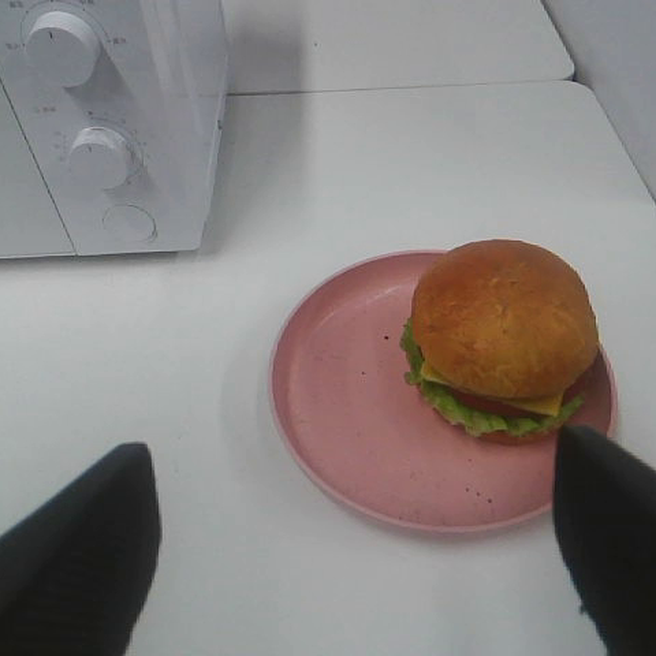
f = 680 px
the burger at (x=504, y=330) separation from fingertips (cm): 21.7
range to the plate at (x=345, y=412) from gripper tips (cm): 27.8
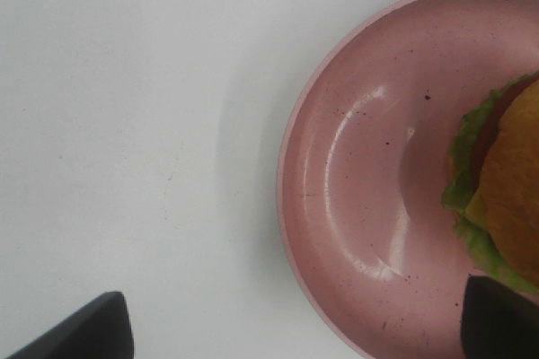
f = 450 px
the round pink plate at (x=359, y=205) separation from fingertips (cm): 11.8
